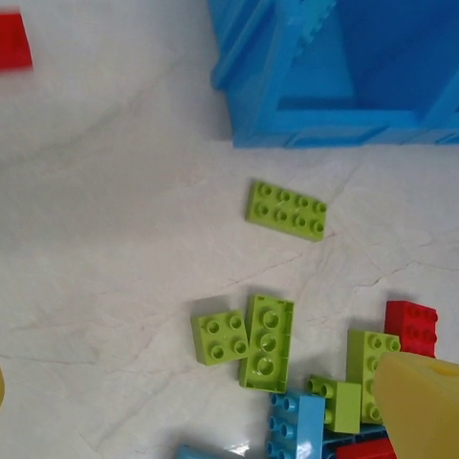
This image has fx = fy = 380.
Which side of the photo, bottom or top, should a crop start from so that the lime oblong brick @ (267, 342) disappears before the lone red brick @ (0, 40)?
bottom

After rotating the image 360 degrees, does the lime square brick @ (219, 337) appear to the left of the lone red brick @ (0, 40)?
no

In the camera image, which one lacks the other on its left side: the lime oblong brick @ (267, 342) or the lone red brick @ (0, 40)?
the lone red brick

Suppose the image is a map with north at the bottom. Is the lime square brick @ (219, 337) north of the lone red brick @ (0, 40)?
yes

